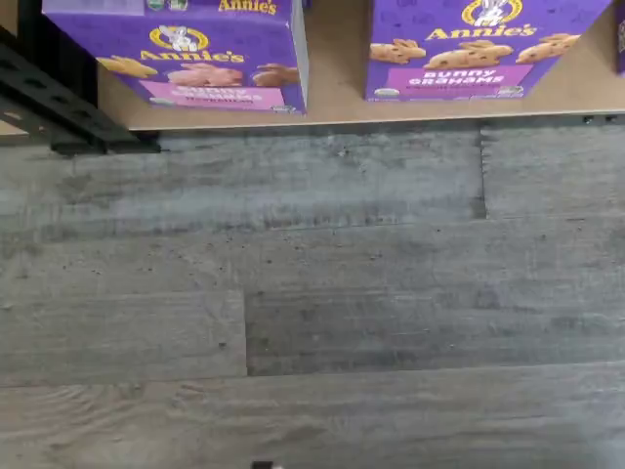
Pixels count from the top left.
Q: Depth of the surface at (x=471, y=453) from the viewer? Tell me briefly.
A: 56 cm or so.
Q: From where this photo was taken, how far away is the surface at (x=227, y=208)? Tell me briefly.
A: Maybe 59 cm.
Q: What's the distance from my viewpoint to the surface at (x=393, y=209)? Tell me briefly.
A: Close to 58 cm.
Q: Give me the range from the camera to the surface at (x=517, y=408). Tell me briefly.
A: Looks like 56 cm.
Q: Roughly how far is the surface at (x=206, y=271) from the surface at (x=258, y=183) in the actual scene? Answer in a sentence.
A: The distance is about 10 cm.
Q: Tell me the distance between the camera and the surface at (x=258, y=183). Answer in a sentence.
A: It's 59 cm away.
Q: Given 100 cm, is the surface at (x=564, y=452) nearer the camera than that?
A: yep
